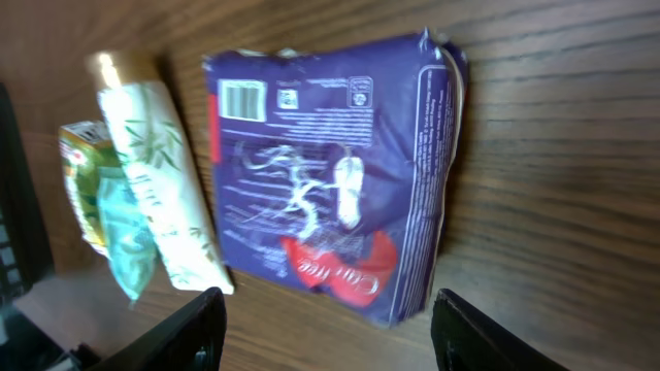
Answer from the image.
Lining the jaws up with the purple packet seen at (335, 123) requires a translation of 0cm to the right and 4cm up.
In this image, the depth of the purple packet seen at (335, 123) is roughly 14cm.
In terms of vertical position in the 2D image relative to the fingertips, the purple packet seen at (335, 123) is further up.
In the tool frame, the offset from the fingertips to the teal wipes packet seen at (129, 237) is 17cm to the left, 9cm down and 17cm forward.
